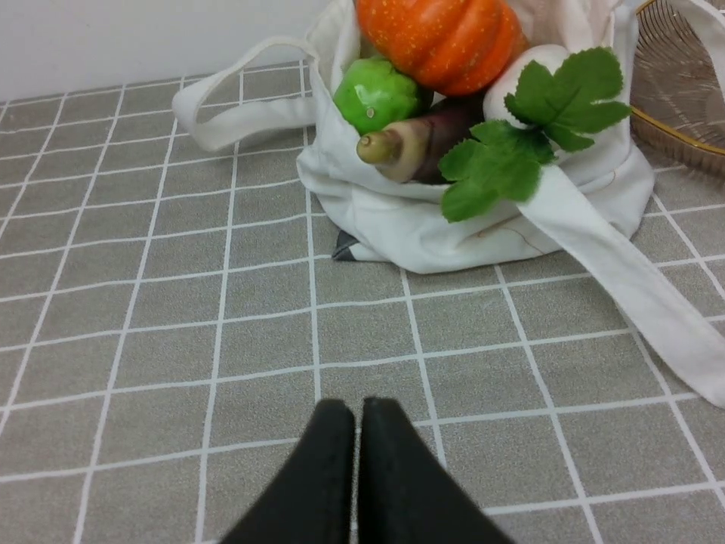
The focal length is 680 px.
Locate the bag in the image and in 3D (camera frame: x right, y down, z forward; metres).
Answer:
(430, 234), at (0.031, -0.017, 0.315)

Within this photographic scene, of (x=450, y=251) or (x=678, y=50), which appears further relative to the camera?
(x=678, y=50)

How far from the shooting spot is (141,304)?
334 mm

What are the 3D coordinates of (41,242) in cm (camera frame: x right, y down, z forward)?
(-17.9, -1.6, 37.7)

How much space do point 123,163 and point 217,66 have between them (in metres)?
0.130

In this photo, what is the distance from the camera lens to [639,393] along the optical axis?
277 millimetres

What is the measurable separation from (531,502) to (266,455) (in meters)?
0.100

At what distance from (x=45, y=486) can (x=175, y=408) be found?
5.6cm

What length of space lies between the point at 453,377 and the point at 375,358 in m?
0.035

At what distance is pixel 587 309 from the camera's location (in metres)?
0.311

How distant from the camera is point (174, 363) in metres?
0.305

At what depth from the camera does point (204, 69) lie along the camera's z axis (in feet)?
1.704

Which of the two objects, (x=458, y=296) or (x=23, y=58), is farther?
(x=23, y=58)

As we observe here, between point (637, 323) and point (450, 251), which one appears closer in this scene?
point (637, 323)

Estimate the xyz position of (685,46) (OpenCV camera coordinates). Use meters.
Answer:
(0.221, -0.155, 0.479)

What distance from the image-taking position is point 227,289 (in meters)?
0.337

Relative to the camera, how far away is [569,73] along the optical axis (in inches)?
10.69

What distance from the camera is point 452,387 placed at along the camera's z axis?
0.284m
